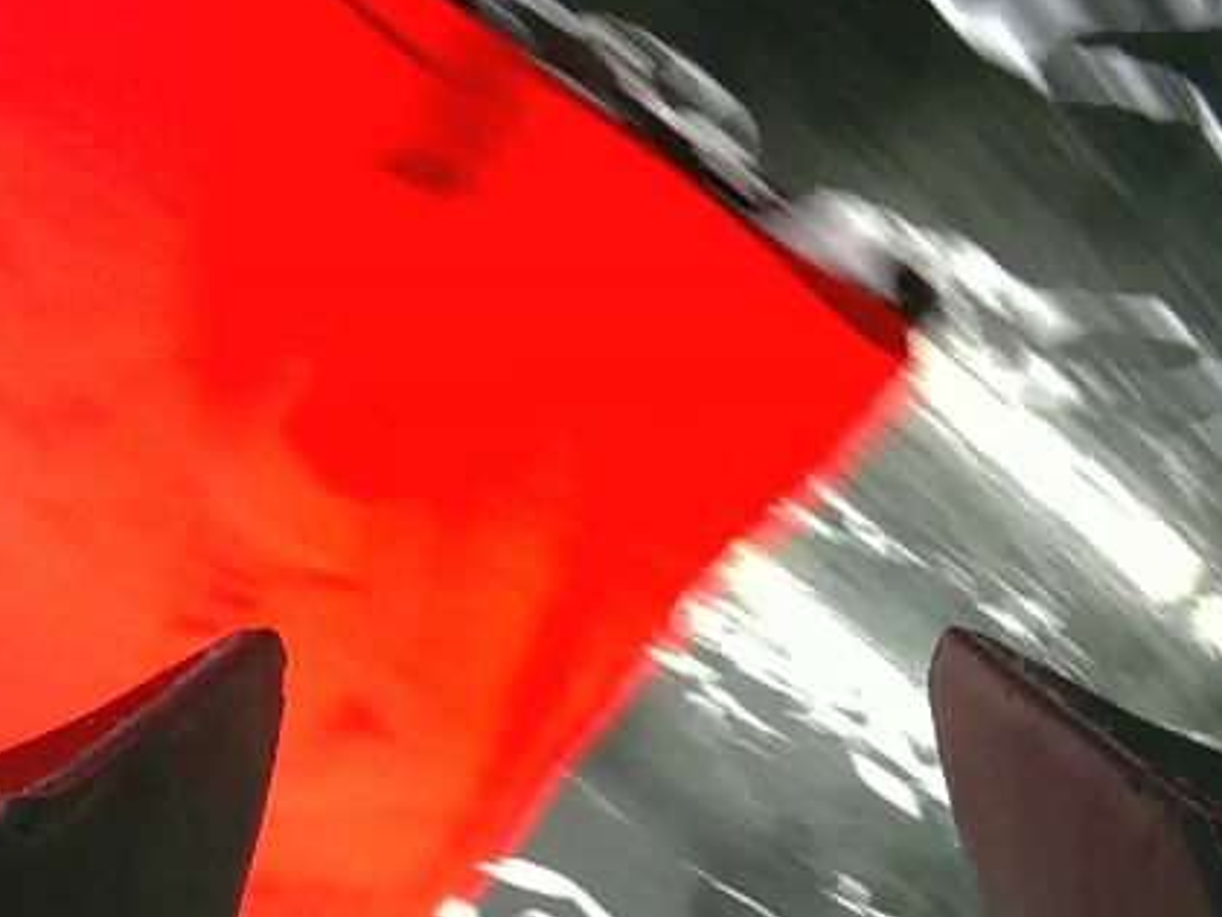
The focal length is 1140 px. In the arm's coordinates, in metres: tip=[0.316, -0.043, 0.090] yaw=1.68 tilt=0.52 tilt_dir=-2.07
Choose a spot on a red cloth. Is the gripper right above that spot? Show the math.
Red cloth: at (155, 292)
Where the gripper would land: (793, 396)
Gap right in the image ≈ -0.152 m
Gap up in the image ≈ -0.003 m
Image right, in the arm's axes = (cos(yaw), sin(yaw)) = (cos(1.68), sin(1.68)) = (-0.109, 0.994)
Image up, in the arm's axes = (-sin(yaw), cos(yaw)) = (-0.994, -0.109)
Move = gap right × image right + gap up × image up = -0.152 × (-0.109, 0.994) + (-0.003) × (-0.994, -0.109) = (0.020, -0.151) m
New position = tip + move = (0.316, -0.043) + (0.020, -0.151) = (0.336, -0.194) m
Length of the move = √(0.020² + (-0.151)²) = 0.152 m
Lined up (within 0.02 m)? 0.152 ≥ 0.02, so no
